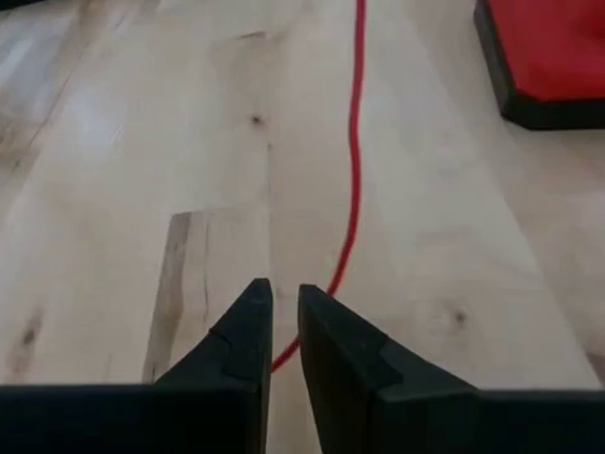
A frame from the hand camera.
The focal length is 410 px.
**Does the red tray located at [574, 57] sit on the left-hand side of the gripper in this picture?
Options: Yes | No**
No

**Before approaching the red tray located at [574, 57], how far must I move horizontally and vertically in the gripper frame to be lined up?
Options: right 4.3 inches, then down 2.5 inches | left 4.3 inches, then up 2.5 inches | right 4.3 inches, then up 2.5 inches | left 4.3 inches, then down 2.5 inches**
right 4.3 inches, then up 2.5 inches

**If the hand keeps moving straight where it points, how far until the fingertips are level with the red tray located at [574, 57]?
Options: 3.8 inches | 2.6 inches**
2.6 inches

